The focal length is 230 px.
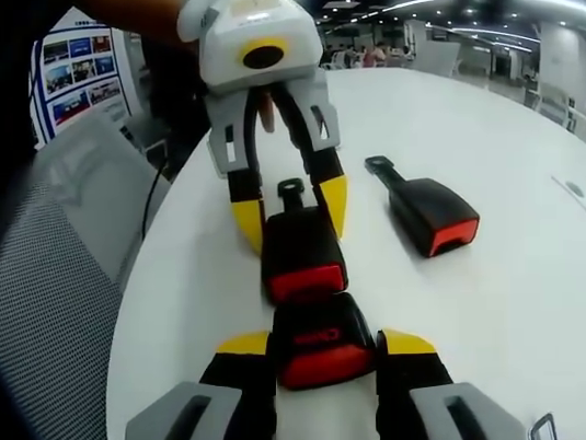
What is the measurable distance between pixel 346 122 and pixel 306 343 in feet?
1.384

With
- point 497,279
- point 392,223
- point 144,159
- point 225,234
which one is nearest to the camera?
point 497,279

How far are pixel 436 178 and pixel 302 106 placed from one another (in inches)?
7.05

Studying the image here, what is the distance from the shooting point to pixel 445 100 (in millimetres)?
505

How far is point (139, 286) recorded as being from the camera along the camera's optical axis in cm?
19.2

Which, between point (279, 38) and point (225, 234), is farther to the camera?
point (225, 234)

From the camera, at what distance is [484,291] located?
11.8cm

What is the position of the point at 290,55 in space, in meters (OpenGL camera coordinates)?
(-0.004, 0.091, -0.105)

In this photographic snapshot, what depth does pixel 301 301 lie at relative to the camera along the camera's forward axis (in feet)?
0.418

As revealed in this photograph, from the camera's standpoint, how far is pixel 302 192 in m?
0.248

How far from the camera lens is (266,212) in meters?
0.237

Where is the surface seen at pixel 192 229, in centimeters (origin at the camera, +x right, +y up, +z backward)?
(-11.4, -0.9, -24.4)

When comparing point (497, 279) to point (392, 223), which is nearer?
point (497, 279)

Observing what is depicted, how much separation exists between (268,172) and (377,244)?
185mm

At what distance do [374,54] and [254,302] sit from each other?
5348 mm

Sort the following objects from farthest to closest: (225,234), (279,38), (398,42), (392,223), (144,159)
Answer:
(398,42)
(144,159)
(225,234)
(392,223)
(279,38)

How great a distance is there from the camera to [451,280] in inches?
5.25

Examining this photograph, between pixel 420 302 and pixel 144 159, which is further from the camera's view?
pixel 144 159

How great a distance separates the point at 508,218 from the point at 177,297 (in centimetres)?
32.6

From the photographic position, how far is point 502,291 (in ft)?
0.366

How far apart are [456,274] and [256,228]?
6.10 inches

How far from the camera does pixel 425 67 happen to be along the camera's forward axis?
43.73 inches

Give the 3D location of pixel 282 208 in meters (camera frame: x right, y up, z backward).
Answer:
(-0.011, 0.012, -0.236)
